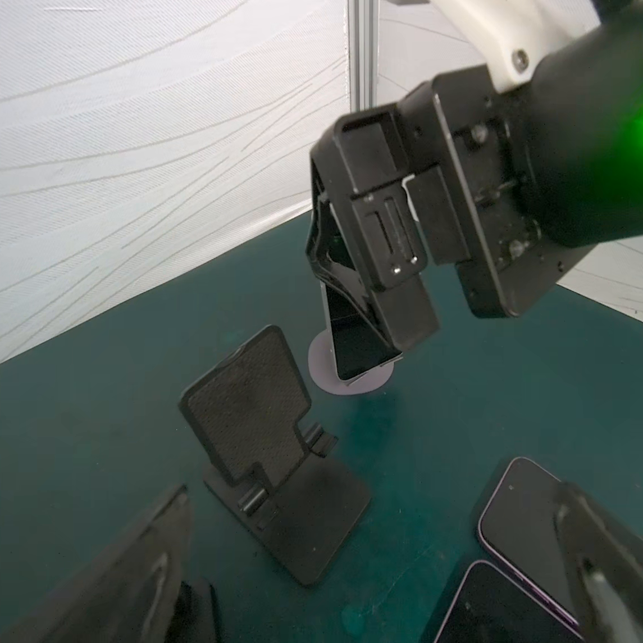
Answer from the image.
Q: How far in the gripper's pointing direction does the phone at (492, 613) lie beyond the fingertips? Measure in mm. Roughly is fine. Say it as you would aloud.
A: Fifty-seven millimetres.
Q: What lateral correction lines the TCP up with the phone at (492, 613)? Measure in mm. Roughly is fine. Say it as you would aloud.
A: Right seventy-three millimetres.
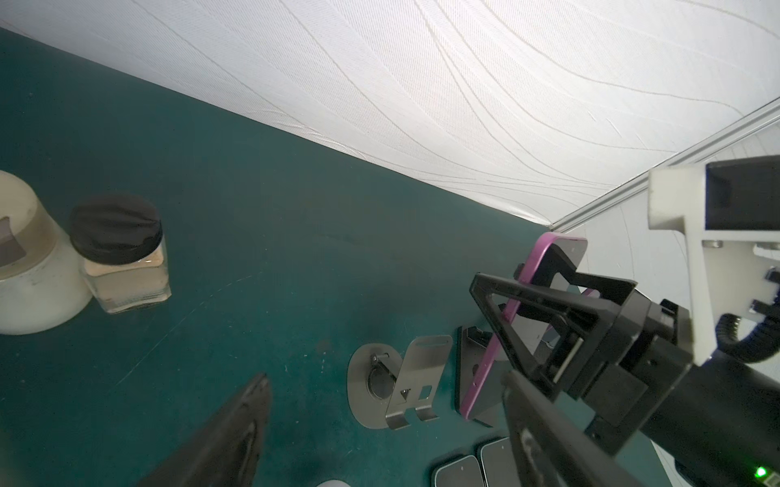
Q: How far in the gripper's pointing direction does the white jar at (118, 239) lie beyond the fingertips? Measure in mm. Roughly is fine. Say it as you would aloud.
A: Eighty-six millimetres.
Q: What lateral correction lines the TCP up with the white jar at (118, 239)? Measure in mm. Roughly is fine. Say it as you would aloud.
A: Left one hundred fifty-nine millimetres.
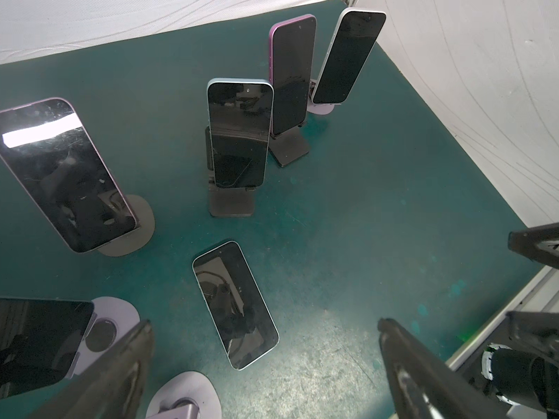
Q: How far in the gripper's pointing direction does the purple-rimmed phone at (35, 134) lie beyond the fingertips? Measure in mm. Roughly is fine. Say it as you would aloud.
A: One hundred sixty-three millimetres.
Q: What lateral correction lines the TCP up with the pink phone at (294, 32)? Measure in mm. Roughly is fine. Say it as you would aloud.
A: Right forty millimetres.
